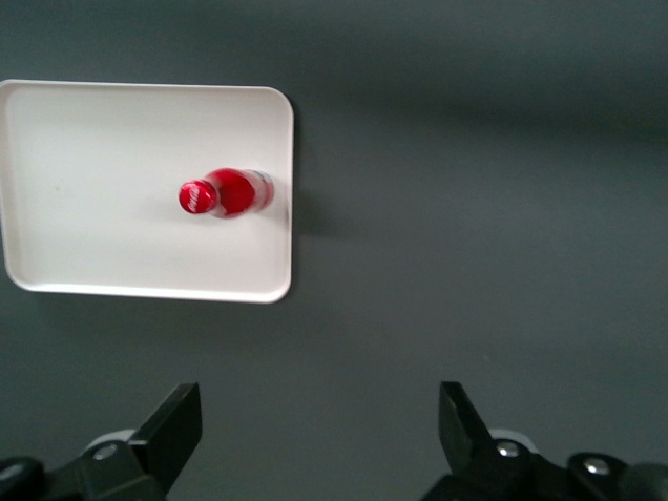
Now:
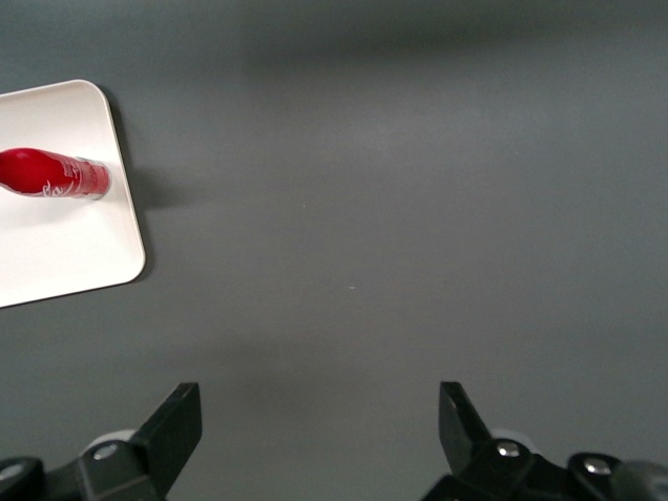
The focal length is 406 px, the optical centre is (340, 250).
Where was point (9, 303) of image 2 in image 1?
[140, 294]
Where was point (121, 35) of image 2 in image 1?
[324, 47]
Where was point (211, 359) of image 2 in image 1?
[328, 393]
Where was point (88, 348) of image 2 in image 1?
[208, 355]
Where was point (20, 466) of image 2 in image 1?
on the gripper
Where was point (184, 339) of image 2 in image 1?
[306, 369]
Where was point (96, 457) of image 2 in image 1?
on the gripper
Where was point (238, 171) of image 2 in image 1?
[407, 219]
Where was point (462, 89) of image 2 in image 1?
out of view
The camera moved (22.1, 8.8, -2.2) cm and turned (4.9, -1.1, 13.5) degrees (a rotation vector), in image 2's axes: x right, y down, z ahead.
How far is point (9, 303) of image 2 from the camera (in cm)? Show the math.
In image 1: (140, 294)
Lens distortion: small
With the camera's turn undone = (140, 294) rotated by (-4.9, 1.1, -13.5) degrees = (166, 374)
Disparity in x = 166 - 9 = 157 px
Pixels from centre = 166 - 340 = -174 px
Depth = (focal length · move right - pixels from centre · move ahead) / disparity = (406 · 22.1 - (-174) · (-2.2)) / 157 = (8972.6 - 382.8) / 157 = 8589.8 / 157 = 54.7 cm
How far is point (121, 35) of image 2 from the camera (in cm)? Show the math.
In image 1: (324, 47)
Lens distortion: small
With the camera's turn undone = (324, 47) rotated by (-4.9, 1.1, -13.5) degrees = (291, 97)
Disparity in x = 291 - 121 = 170 px
Pixels from centre = 291 - 340 = -49 px
Depth = (focal length · move right - pixels from centre · move ahead) / disparity = (406 · 22.1 - (-49) · (-2.2)) / 170 = (8972.6 - 107.8) / 170 = 8864.8 / 170 = 52.1 cm
